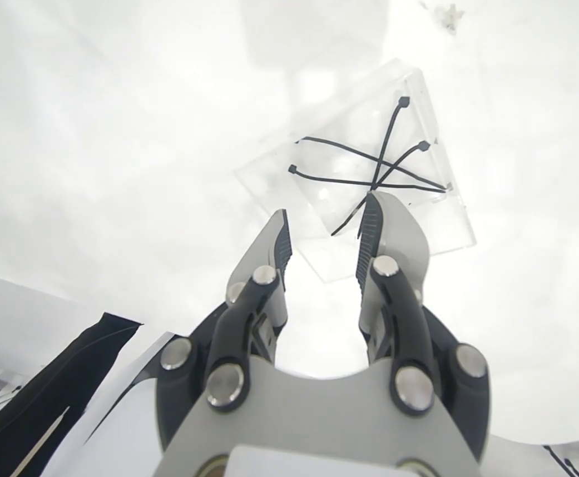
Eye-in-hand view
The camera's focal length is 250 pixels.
closer to camera (the table seen at x=110, y=75 vs the point at x=179, y=388): point at x=179, y=388
depth of the small white scrap seen at x=446, y=16 (cm): 8.9
closer one (the point at x=366, y=188, the point at x=468, y=329): point at x=366, y=188
camera range to the point at x=449, y=360 (cm): 6.5
